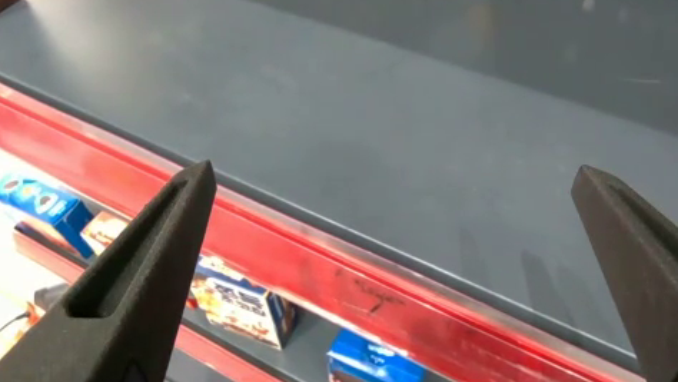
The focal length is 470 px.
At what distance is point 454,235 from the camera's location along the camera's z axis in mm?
224

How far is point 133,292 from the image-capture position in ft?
0.270

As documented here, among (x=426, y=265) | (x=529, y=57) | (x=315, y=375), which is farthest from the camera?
(x=315, y=375)

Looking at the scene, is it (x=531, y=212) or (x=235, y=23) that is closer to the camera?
(x=531, y=212)

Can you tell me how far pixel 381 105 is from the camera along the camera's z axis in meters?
0.278

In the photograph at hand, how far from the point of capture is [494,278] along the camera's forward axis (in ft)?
0.683

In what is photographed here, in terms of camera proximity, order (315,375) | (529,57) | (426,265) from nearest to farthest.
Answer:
1. (426,265)
2. (529,57)
3. (315,375)

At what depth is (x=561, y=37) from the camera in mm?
316

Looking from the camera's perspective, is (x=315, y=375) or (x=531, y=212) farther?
(x=315, y=375)

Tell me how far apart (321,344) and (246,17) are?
0.432 m

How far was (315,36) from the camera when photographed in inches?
12.36

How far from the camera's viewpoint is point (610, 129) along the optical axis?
266mm

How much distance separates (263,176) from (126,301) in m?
0.164

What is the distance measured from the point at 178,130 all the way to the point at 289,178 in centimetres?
7.0

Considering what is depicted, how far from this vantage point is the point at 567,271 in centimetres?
21.0

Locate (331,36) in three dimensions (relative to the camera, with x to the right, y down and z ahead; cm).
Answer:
(-0.5, -10.4, 31.4)

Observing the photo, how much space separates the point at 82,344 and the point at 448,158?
21.2cm

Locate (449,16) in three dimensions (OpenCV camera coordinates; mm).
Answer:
(80, -126, 332)

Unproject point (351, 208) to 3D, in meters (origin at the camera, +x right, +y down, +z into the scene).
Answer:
(0.006, 0.009, 0.233)

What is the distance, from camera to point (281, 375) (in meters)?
0.603

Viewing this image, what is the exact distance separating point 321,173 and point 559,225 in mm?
124

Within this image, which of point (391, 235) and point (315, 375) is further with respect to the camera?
point (315, 375)
